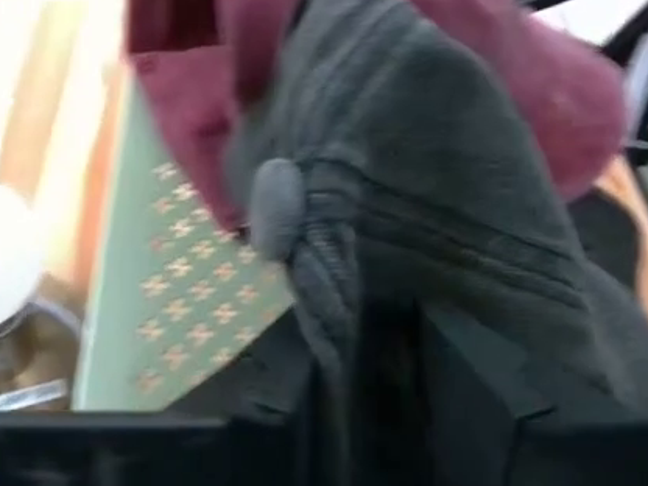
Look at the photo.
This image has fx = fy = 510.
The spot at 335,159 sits 0.09 m from the camera.
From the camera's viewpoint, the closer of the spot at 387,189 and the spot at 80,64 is the spot at 387,189.
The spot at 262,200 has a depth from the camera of 0.10 m.
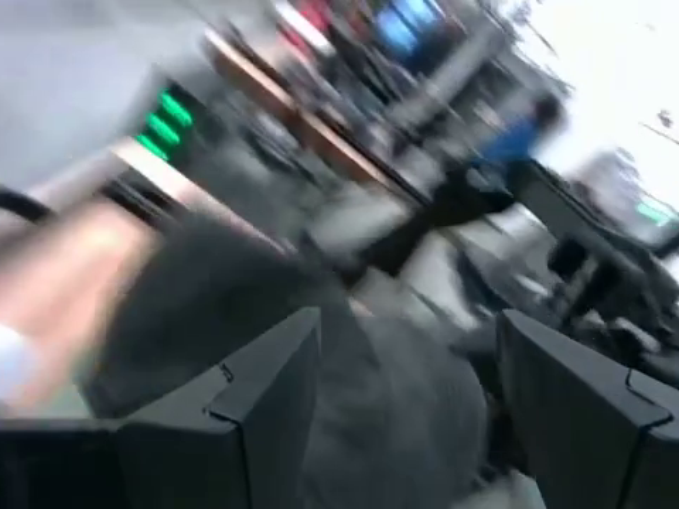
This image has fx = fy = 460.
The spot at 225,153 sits 2.66 m from the camera.
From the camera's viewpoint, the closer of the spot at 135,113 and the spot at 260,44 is the spot at 260,44.
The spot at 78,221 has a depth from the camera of 0.66 m.
